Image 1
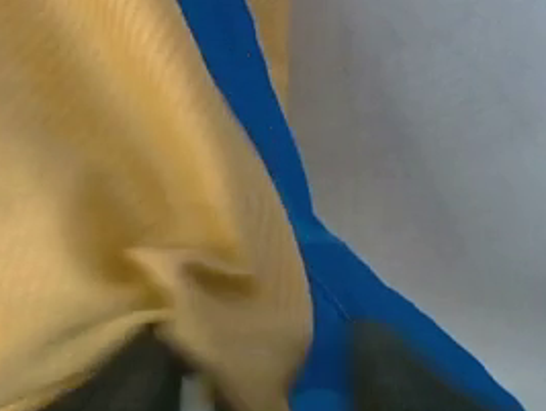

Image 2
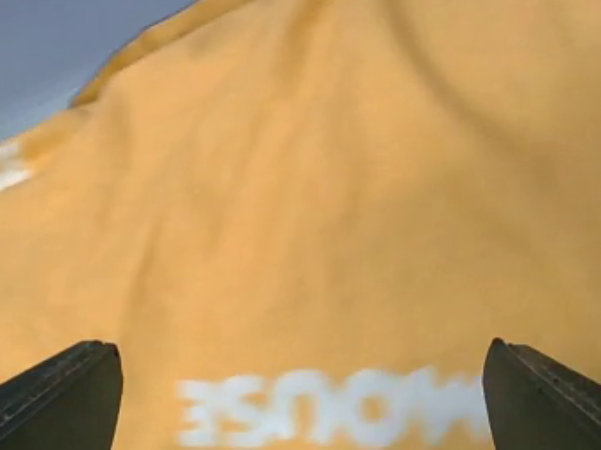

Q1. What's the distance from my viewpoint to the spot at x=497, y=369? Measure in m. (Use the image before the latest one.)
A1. 0.350 metres

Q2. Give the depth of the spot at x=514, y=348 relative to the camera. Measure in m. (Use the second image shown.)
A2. 0.130 metres

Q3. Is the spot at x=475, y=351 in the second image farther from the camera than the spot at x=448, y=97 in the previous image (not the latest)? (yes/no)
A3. no

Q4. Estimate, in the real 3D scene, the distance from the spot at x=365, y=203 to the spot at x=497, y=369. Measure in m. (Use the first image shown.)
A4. 0.093 metres

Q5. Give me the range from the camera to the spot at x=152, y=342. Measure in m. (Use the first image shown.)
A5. 0.124 metres

